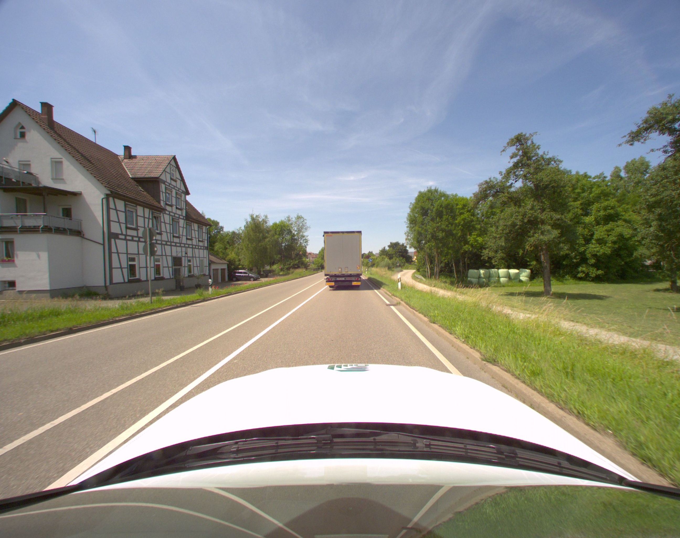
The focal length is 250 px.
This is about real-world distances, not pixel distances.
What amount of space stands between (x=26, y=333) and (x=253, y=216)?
4777 cm

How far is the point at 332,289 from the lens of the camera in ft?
61.6

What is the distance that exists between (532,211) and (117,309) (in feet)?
90.7

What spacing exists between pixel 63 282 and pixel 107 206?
6001mm

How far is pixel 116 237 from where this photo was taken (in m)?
19.9

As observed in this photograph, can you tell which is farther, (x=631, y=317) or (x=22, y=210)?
(x=22, y=210)

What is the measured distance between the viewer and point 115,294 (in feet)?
64.2

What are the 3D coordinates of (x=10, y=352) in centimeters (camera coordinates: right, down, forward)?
(-662, 166, 504)

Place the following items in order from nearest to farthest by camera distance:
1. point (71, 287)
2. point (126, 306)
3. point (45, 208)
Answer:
point (126, 306), point (45, 208), point (71, 287)

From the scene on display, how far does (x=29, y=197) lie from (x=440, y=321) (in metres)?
28.0

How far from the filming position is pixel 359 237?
1634cm

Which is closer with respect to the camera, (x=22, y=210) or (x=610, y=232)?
(x=22, y=210)

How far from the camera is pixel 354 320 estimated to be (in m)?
7.46

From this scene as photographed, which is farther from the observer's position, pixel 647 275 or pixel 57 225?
pixel 647 275

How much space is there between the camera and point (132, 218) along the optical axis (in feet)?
71.5

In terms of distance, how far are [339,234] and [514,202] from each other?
62.0 ft

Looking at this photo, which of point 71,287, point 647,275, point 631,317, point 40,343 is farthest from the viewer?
point 647,275

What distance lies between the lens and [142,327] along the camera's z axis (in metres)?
7.01

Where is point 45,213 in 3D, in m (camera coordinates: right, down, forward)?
(-22.01, -3.91, 18.71)

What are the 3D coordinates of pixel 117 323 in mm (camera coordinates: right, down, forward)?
(-6884, 1670, 7699)

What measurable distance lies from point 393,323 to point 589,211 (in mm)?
49418

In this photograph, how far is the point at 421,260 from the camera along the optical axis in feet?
174

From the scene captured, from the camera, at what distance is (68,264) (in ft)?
58.6
